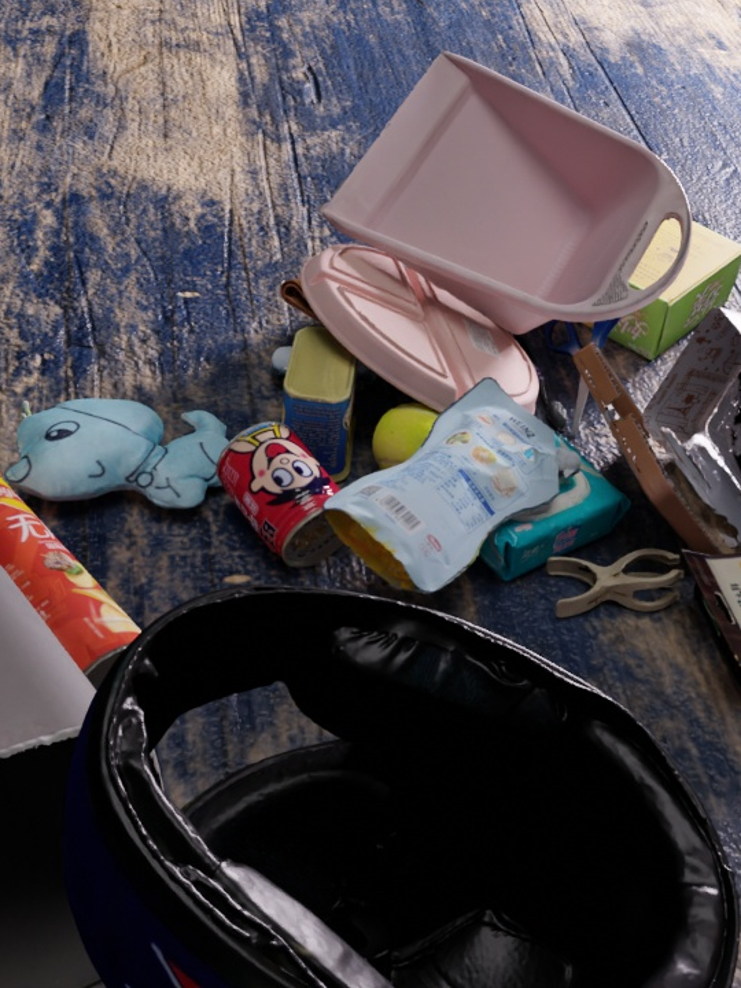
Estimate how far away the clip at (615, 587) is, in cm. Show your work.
Edge pixels: (547, 573), (680, 560)
Physical size ≈ 10.0 cm
Apparent size = √((680 - 547)² + (573 - 560)²) = 134 px
Focal length ≈ 1260 px
Depth = focal length · physical size / apparent size = 1260 · 10.0 / 134 = 94.0 cm
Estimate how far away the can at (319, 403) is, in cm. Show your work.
Edge pixels: (310, 325), (338, 482)
Physical size ≈ 12.7 cm
Apparent size = √((338 - 310)² + (482 - 325)²) = 159 px
Depth = focal length · physical size / apparent size = 1260 · 12.7 / 159 = 100.6 cm
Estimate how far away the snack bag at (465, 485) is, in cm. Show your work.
Edge pixels: (364, 563), (539, 419)
Physical size ≈ 16.4 cm
Apparent size = √((539 - 364)² + (563 - 419)²) = 227 px
Depth = focal length · physical size / apparent size = 1260 · 16.4 / 227 = 91.0 cm
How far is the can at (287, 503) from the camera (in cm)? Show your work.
Edge pixels: (240, 433), (331, 555)
Physical size ≈ 11.1 cm
Apparent size = √((331 - 240)² + (555 - 433)²) = 152 px
Depth = focal length · physical size / apparent size = 1260 · 11.1 / 152 = 92.0 cm
